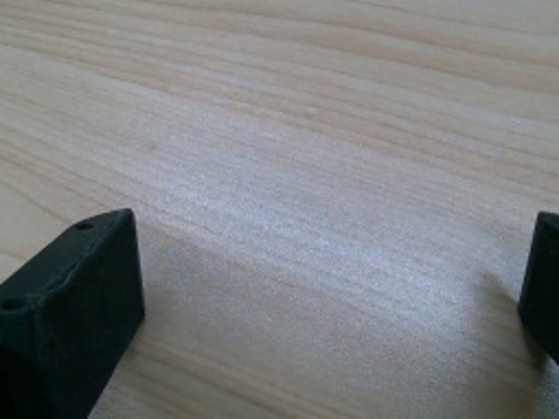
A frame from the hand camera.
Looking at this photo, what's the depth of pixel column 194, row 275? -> roughly 105 millimeters
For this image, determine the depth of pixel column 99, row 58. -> roughly 136 millimeters
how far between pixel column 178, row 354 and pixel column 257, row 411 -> roughly 20 millimeters
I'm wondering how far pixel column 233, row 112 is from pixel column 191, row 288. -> roughly 48 millimeters
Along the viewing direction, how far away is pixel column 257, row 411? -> roughly 91 millimeters
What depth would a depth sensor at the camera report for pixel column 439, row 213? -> roughly 111 millimeters
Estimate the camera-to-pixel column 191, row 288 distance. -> roughly 103 millimeters
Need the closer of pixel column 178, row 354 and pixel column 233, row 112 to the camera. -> pixel column 178, row 354
